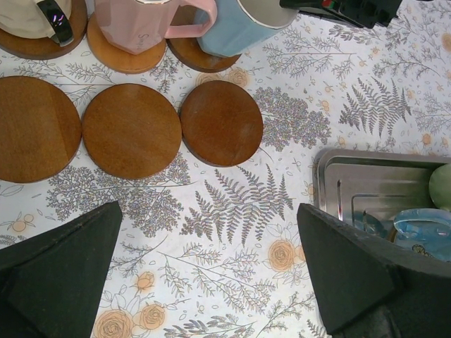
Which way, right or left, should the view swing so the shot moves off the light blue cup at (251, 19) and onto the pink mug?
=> Left.
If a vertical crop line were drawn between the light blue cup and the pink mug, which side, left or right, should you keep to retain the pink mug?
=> Left.
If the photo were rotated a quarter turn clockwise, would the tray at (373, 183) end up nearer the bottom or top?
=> Bottom.
